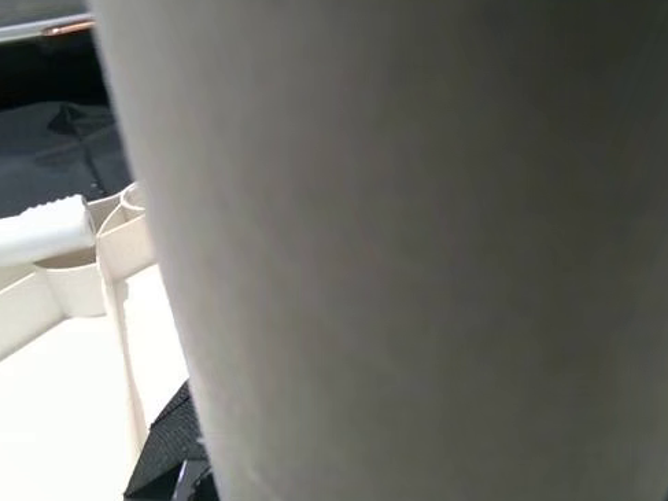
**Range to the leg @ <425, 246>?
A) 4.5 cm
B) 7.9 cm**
A

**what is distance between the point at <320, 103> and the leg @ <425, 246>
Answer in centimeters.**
1.4 cm

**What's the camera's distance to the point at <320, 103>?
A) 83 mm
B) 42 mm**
B

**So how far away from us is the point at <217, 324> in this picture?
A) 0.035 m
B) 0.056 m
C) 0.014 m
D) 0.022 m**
B

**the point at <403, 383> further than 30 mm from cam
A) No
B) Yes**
B

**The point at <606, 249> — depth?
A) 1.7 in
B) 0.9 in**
A

